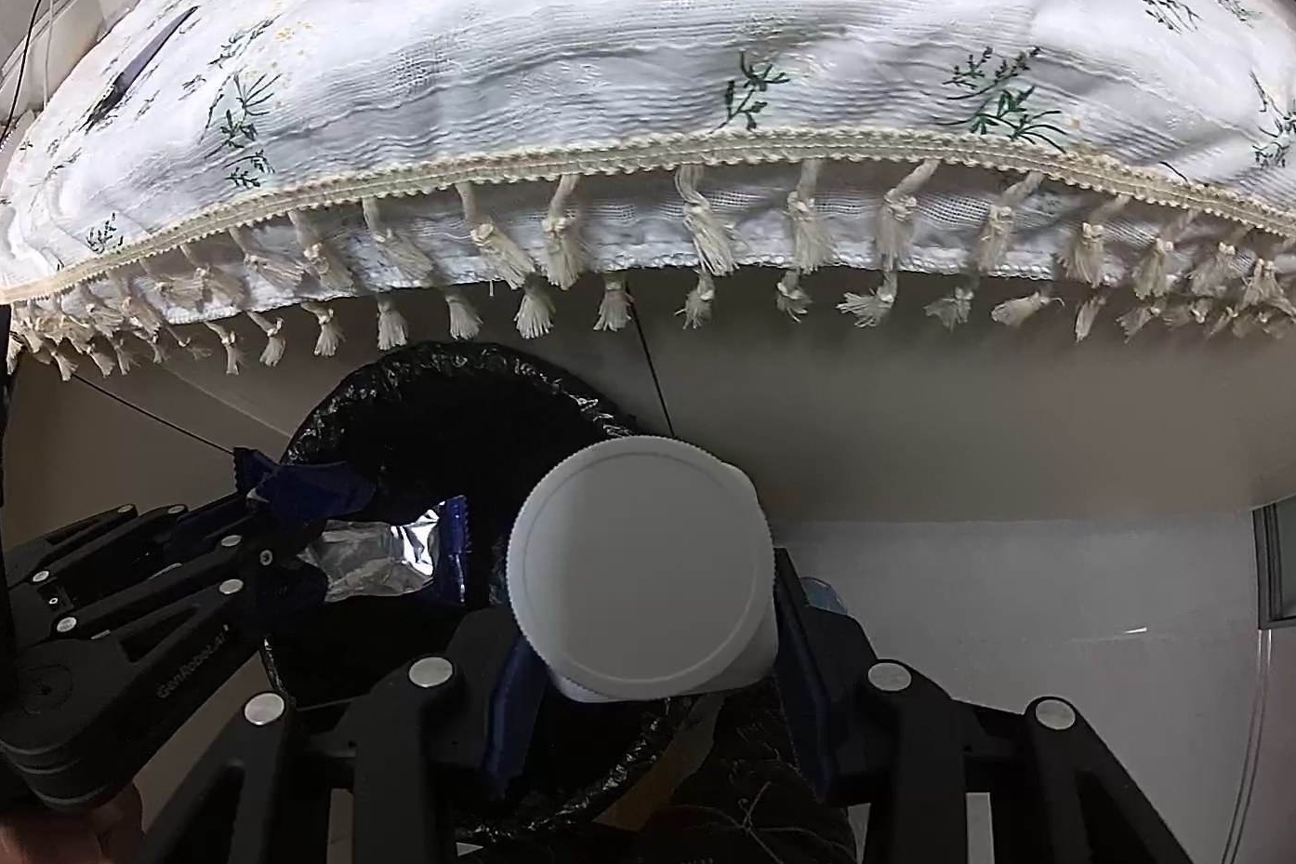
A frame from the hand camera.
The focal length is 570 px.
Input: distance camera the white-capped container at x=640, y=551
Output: 74 mm
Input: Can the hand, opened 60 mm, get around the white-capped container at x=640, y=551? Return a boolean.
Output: True
